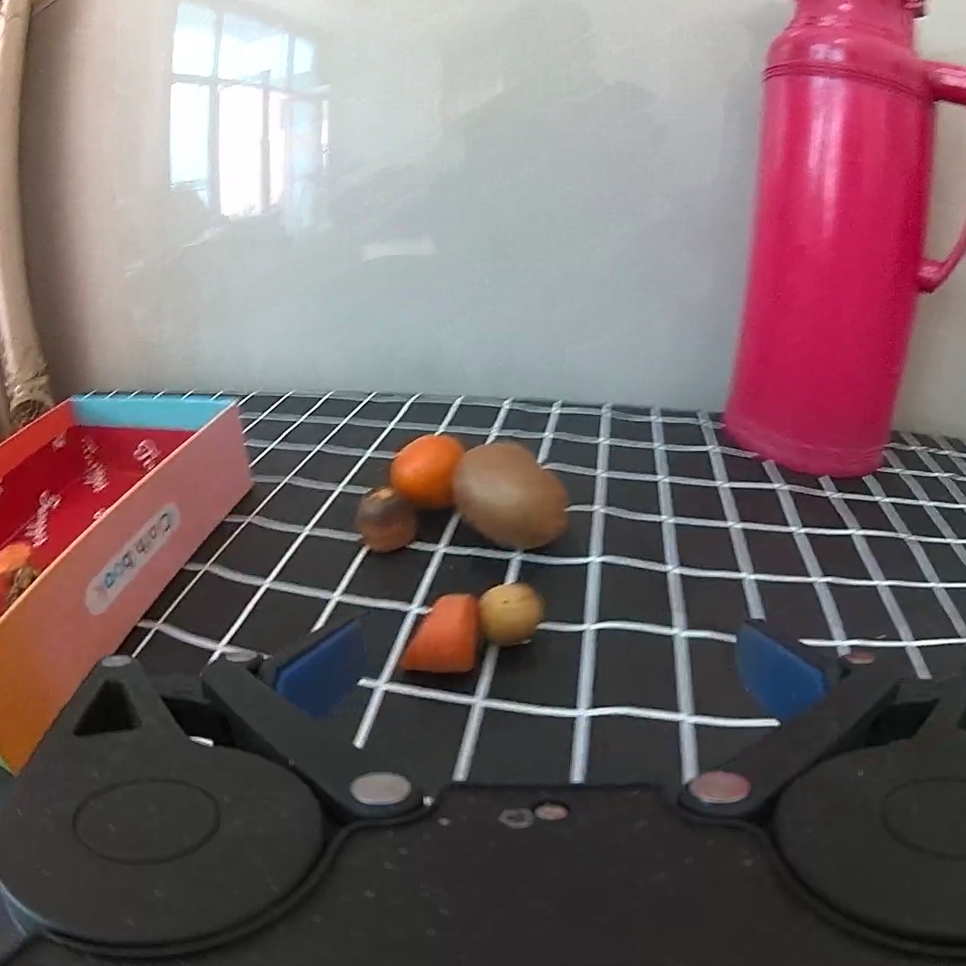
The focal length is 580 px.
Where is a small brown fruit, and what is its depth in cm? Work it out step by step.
Location: (386, 519)
Opposite edges: (376, 490), (396, 550)
Size in pixels = √((396 − 376)² + (550 − 490)²) = 63 px
Real size ≈ 3.2 cm
Depth = focal length × real size ÷ size in pixels = 580 × 3.2 ÷ 63 = 29.5 cm
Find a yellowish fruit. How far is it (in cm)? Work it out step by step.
Location: (512, 613)
Opposite edges: (479, 621), (543, 605)
Size in pixels = √((543 − 479)² + (621 − 605)²) = 66 px
Real size ≈ 2.6 cm
Depth = focal length × real size ÷ size in pixels = 580 × 2.6 ÷ 66 = 22.8 cm
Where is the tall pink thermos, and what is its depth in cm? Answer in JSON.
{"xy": [852, 241], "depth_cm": 30.7}
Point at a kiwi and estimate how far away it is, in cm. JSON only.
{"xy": [512, 496], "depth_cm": 26.9}
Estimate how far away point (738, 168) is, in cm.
39.0
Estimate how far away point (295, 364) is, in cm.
50.5
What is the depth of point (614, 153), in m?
0.397
